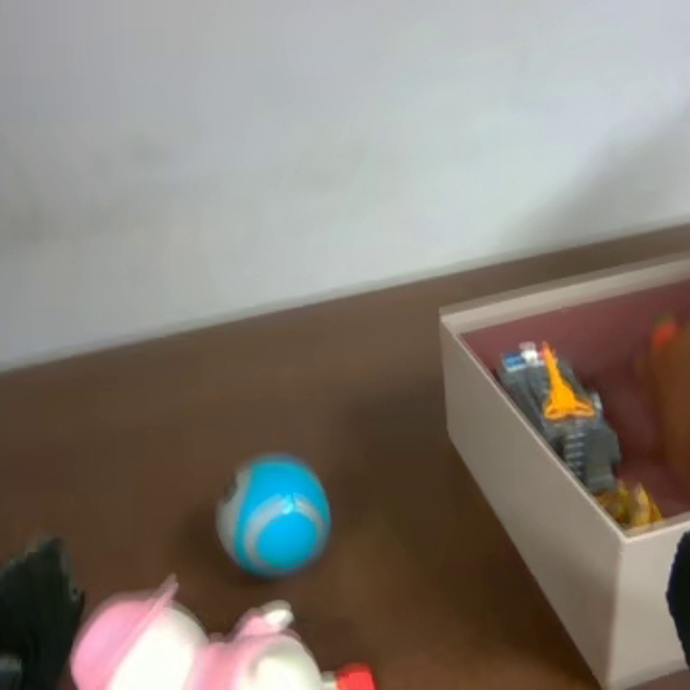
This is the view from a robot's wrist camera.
Q: Before I pick it up, is the blue ball near (273, 516) wider than 9cm?
A: No
Q: How far away from the viewer does the blue ball near (273, 516) sit in cm? Tell me briefly.
A: Close to 30.5cm.
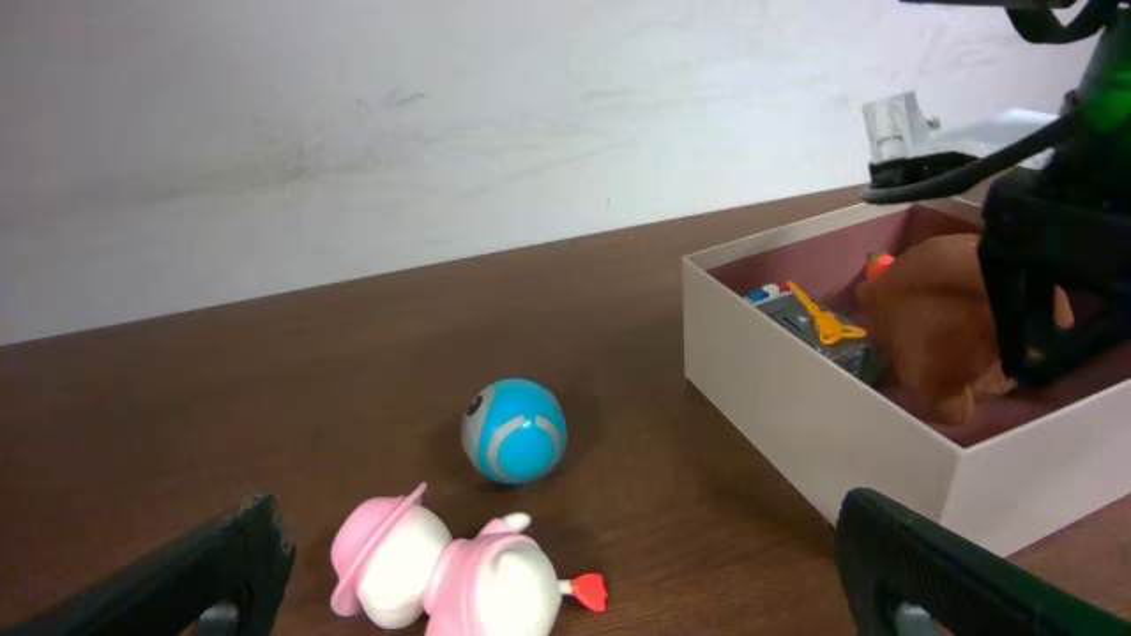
Q: How far away from the viewer does the blue ball near (516, 439) sit in cm? Tell me briefly.
A: Close to 30.2cm.
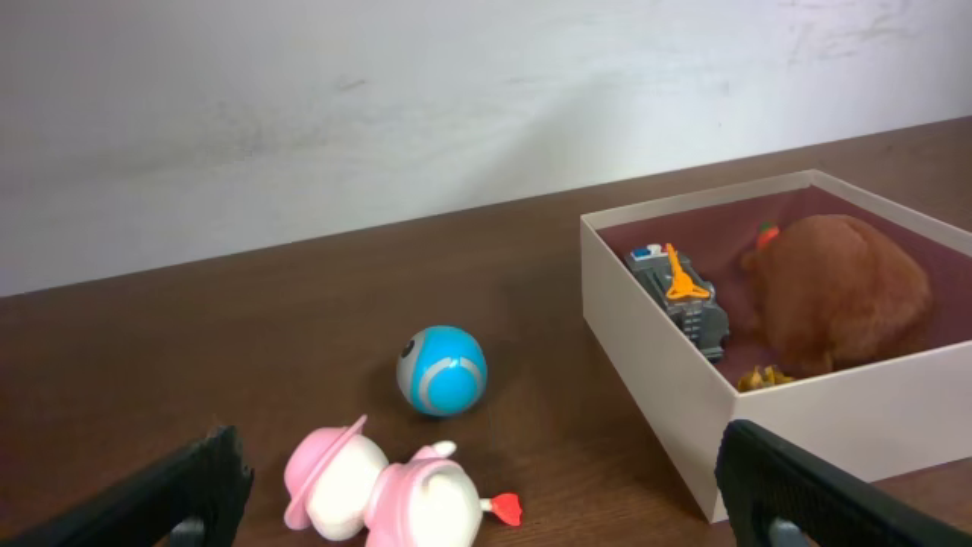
Q: How far away from the viewer does the brown plush near (842, 290) sit in cm? Tell me briefly.
A: Close to 29.3cm.
